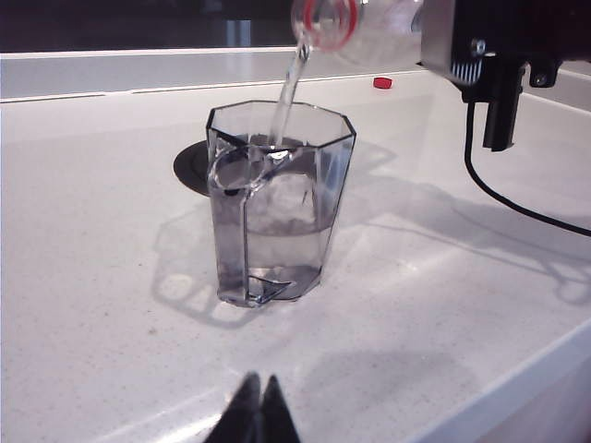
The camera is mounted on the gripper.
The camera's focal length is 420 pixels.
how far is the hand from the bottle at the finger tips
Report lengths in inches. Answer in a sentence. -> The separation between the fingertips and the bottle measures 8 in.
